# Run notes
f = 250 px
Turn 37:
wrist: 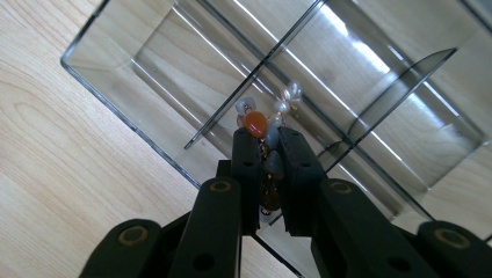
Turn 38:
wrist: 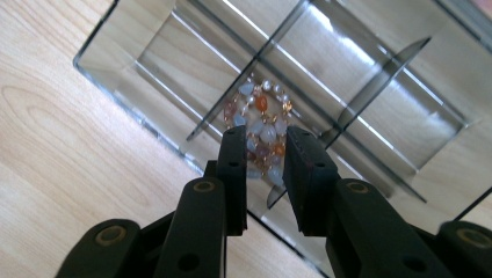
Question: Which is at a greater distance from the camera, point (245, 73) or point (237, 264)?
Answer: That's point (237, 264).

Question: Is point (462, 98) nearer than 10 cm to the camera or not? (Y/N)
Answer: N

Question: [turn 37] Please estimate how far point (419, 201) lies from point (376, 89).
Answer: It's about 7.3 cm.

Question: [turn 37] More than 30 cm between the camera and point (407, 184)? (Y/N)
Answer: N

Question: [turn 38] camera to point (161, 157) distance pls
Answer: Around 16.7 cm.

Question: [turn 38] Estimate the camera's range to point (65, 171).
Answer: Maybe 17.4 cm.

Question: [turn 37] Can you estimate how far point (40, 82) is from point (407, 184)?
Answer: Estimated: 23.0 cm.

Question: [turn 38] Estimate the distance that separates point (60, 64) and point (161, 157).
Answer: It's about 8.8 cm.

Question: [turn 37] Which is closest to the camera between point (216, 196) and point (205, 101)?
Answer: point (216, 196)

